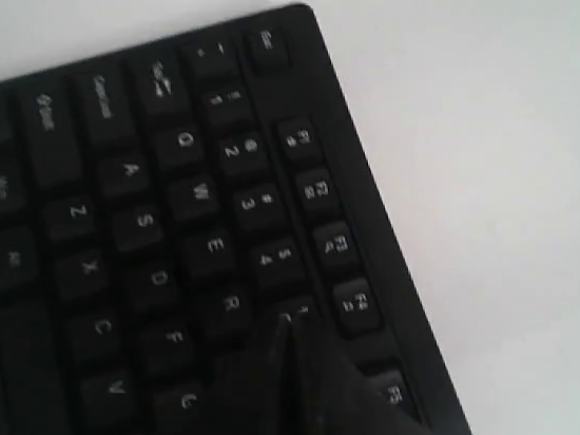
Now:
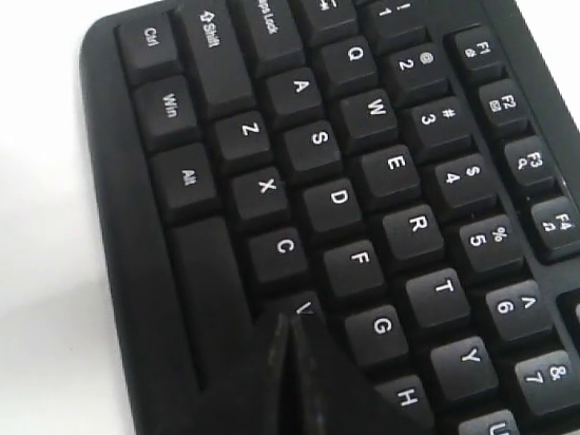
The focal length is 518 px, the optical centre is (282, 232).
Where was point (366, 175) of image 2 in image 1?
[186, 257]
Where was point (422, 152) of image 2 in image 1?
[240, 235]
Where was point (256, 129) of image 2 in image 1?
[84, 211]
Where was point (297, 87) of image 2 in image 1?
[127, 170]
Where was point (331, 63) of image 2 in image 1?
[161, 148]
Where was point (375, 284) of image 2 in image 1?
[186, 362]
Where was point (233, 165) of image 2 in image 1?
[58, 247]
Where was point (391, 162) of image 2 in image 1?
[211, 244]
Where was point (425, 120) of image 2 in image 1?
[245, 205]
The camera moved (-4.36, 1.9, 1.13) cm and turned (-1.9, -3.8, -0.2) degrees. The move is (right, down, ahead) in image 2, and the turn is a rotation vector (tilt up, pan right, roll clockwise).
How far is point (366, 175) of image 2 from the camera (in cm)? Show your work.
In image 1: (186, 257)
Lens distortion: small
Corrected for the turn = (186, 257) rotated by (1.9, 3.8, 0.2) degrees = (221, 239)
Parallax in x = 221 - 366 = -145 px
Pixels from centre = 221 - 282 = -61 px
Depth = (focal length * move right - pixels from centre * move ahead) / parallax = (518 * (-4.36) - (-61) * 1.13) / (-145) = (-2258.48 - (-68.93)) / (-145) = -2189.55 / (-145) = 15.1 cm
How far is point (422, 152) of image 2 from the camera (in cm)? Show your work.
In image 1: (240, 235)
Lens distortion: small
Corrected for the turn = (240, 235) rotated by (1.9, 3.8, 0.2) degrees = (274, 218)
Parallax in x = 274 - 422 = -148 px
Pixels from centre = 274 - 282 = -8 px
Depth = (focal length * move right - pixels from centre * move ahead) / parallax = (518 * (-4.36) - (-8) * 1.13) / (-148) = (-2258.48 - (-9.04)) / (-148) = -2249.44 / (-148) = 15.2 cm
